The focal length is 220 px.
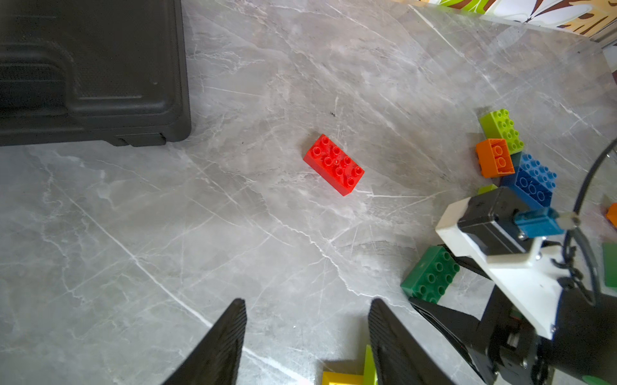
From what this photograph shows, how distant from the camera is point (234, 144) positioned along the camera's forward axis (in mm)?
238

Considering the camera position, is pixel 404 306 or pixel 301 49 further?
pixel 301 49

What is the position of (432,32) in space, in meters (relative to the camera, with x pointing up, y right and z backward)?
(0.242, 0.205, -0.355)

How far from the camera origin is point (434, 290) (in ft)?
0.773

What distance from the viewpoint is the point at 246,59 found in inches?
10.37

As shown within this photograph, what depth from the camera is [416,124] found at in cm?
30.4

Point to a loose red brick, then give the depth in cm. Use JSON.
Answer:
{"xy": [333, 164], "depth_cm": 24.0}

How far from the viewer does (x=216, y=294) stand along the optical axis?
0.666 ft

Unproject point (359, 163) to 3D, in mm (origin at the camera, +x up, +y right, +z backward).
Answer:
(31, 65, -269)

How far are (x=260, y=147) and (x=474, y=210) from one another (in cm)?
20.1

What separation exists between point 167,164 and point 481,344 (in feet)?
1.002

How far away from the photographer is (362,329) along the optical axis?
227 millimetres

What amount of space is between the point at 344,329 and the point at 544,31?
0.659 meters

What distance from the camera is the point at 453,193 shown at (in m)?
0.294

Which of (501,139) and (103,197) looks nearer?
(103,197)

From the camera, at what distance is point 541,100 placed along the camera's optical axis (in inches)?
15.15

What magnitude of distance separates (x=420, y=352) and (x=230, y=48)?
12.29 inches
